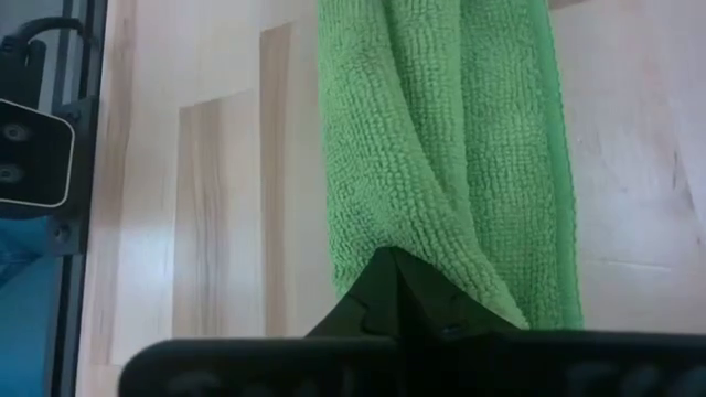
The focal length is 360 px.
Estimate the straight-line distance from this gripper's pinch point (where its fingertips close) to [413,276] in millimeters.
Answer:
26

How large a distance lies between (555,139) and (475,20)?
0.160ft

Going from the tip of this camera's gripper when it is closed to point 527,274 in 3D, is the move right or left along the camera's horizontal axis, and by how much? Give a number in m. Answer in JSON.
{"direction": "right", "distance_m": 0.043}

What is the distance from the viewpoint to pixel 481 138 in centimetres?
11.7

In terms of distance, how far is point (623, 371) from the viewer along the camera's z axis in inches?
1.37

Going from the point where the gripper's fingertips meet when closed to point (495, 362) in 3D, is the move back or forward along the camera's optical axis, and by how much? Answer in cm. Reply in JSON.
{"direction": "back", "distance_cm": 6.7}

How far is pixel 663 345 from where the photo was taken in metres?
0.035

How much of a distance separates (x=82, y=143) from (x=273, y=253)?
0.117 metres

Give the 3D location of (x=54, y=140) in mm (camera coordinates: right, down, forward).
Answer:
(-137, -27, 161)

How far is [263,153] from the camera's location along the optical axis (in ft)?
0.492

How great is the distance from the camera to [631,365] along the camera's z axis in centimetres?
3.5

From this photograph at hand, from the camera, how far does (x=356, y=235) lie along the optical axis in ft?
0.366

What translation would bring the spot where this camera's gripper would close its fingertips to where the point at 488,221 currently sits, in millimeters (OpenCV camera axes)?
(32, -12, 3)

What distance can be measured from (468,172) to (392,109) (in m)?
0.032

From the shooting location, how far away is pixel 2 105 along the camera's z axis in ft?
0.478

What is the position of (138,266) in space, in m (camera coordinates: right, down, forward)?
(-0.096, 0.030, 0.158)

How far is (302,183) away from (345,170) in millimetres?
36

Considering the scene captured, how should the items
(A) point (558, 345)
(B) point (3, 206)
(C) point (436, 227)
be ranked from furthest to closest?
(B) point (3, 206) → (C) point (436, 227) → (A) point (558, 345)

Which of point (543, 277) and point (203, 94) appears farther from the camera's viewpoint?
point (203, 94)

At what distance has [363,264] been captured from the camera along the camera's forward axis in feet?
0.361

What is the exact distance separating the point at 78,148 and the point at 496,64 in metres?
0.192

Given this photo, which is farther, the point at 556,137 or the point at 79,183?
the point at 79,183

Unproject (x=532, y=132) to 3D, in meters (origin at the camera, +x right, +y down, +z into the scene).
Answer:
(0.057, -0.022, 0.114)

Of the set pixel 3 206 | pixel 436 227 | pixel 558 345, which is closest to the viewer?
pixel 558 345

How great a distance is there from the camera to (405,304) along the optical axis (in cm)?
8.3

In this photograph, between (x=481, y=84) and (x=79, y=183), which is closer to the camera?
(x=481, y=84)

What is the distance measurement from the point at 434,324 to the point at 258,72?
134mm
